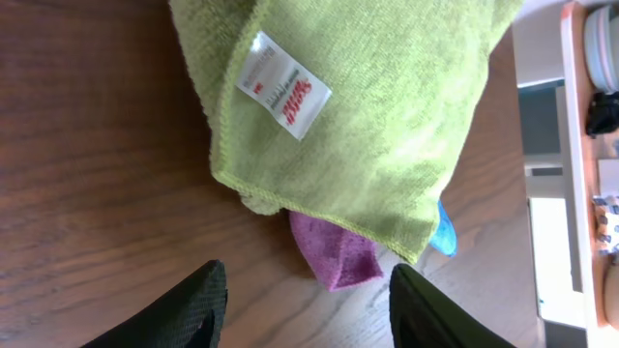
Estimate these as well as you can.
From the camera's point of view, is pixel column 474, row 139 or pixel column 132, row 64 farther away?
Pixel column 474, row 139
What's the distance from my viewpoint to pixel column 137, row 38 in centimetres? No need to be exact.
14 centimeters
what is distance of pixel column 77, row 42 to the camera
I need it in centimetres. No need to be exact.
13 centimeters
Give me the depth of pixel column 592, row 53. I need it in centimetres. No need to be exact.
65 centimeters
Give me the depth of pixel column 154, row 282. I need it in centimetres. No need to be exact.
14 centimeters
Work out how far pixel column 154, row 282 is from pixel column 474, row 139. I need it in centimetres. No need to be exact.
35 centimeters
